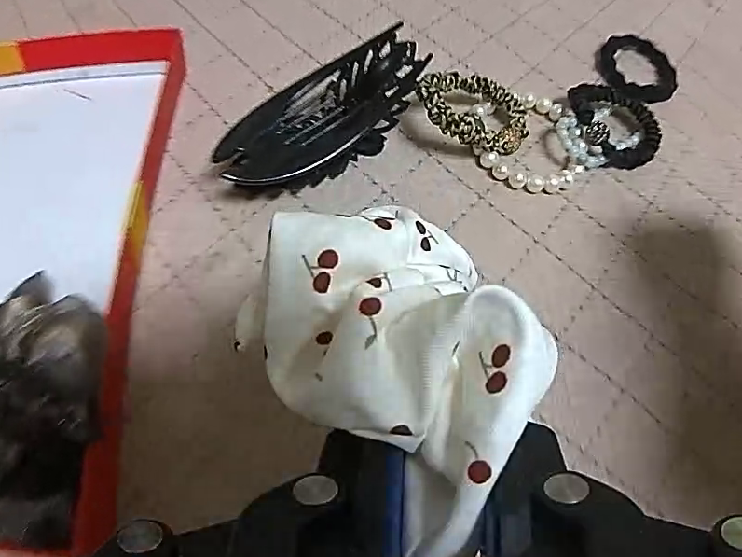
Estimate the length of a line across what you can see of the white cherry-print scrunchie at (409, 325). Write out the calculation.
Physical span ≈ 3.8 cm
Opposite edges: (319, 426), (509, 289)
Apparent span = √((509 − 319)² + (426 − 289)²) = 234 px
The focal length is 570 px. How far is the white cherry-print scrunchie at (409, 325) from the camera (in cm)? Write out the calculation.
Depth = focal length × physical span / apparent span = 570 × 3.8 / 234 = 9.3 cm
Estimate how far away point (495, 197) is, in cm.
27.6
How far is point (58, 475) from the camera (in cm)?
13.5
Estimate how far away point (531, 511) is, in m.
0.075
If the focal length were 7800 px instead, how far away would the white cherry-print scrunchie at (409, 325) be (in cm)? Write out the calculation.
Depth = focal length × physical span / apparent span = 7800 × 3.8 / 234 = 126.7 cm
